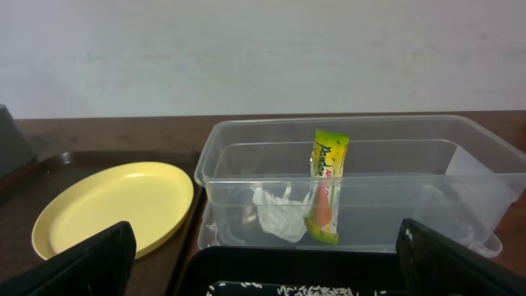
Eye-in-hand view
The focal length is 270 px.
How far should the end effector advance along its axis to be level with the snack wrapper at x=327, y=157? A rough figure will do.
0.22 meters
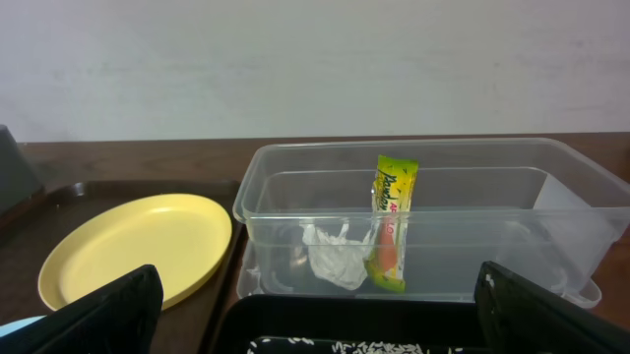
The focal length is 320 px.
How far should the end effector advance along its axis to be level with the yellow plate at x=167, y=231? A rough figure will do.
0.25 meters
